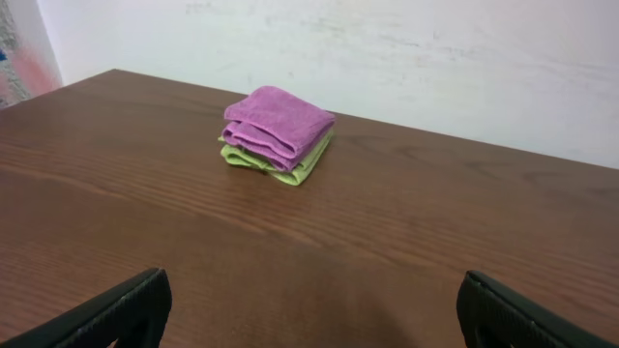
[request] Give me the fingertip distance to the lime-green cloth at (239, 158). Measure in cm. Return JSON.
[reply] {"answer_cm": 34.1}
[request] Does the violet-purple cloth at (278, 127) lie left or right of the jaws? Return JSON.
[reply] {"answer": "left"}
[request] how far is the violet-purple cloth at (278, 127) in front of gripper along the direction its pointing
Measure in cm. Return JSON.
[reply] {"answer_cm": 29.7}
